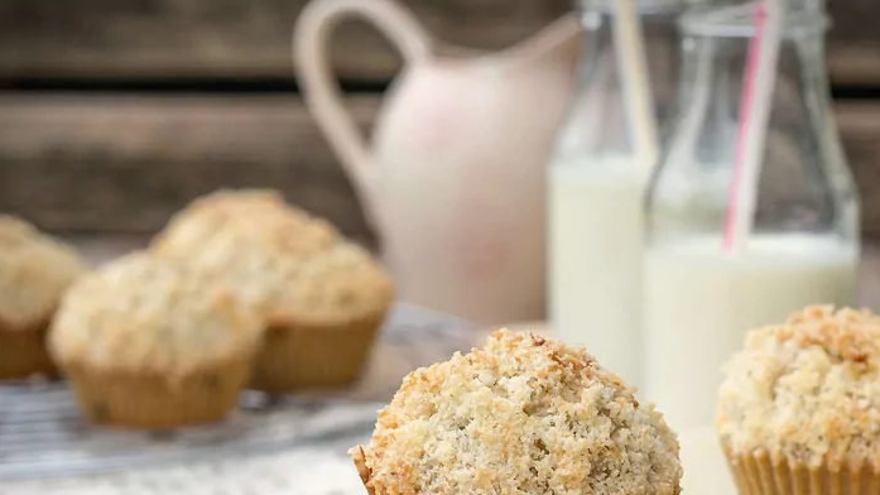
<question>How long do you think the glass bottle rim at (746, 20) is in mm? Format: JSON</question>
<answer>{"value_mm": 45}</answer>
<question>Of the glass bottle rim at (746, 20) and the muffin at (520, 481), which one is farther from the camera? Format: JSON</question>
<answer>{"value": "glass bottle rim"}</answer>
<question>Give me the range from the camera to the blurred muffin in background at (851, 435). Measure in mm. Format: JSON</question>
<answer>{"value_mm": 616}</answer>
